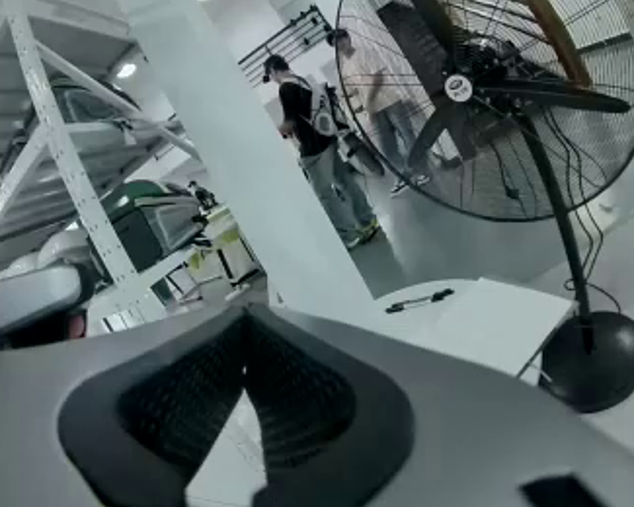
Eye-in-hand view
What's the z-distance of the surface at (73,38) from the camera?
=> About 22.2 inches from the camera.
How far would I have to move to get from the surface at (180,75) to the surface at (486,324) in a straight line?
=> My estimate is 41.6 inches.
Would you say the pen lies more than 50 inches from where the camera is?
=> no
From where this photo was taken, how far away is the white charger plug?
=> I don't see the white charger plug anywhere in the frame.
